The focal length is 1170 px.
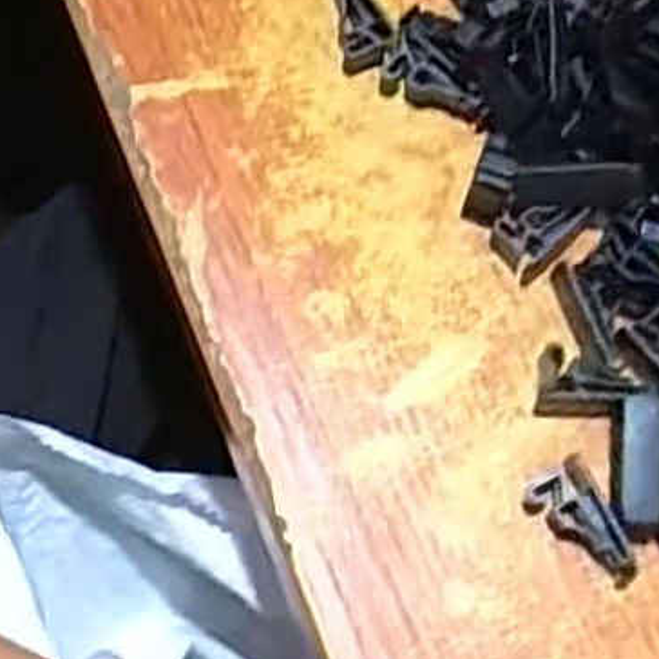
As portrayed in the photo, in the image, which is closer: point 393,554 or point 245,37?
point 393,554

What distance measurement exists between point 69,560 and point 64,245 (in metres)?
0.15

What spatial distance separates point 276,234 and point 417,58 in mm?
62

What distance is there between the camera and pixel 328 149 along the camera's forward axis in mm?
310

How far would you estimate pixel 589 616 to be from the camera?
0.910ft

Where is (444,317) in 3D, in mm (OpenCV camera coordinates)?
(29, -3, 297)

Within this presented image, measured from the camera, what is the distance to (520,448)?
0.29m

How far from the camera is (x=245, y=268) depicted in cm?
29.5

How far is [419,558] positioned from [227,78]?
0.14 meters

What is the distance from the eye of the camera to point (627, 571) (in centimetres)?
27.4

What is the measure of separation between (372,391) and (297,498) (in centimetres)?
3.2

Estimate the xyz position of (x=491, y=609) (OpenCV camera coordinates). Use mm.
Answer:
(37, 65, 276)

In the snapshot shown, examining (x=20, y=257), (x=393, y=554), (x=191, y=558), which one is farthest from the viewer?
(x=20, y=257)

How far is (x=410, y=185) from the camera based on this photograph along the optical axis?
0.31 m

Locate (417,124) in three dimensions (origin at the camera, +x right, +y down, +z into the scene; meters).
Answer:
(0.023, -0.055, 0.314)

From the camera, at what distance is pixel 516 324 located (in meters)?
0.30

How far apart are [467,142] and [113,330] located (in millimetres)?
221

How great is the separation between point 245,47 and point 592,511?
5.95 inches

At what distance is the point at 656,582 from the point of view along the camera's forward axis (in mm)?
280

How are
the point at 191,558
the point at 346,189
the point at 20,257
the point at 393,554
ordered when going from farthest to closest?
the point at 20,257 > the point at 191,558 > the point at 346,189 > the point at 393,554

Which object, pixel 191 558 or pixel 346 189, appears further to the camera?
pixel 191 558

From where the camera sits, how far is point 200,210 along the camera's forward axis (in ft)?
0.99
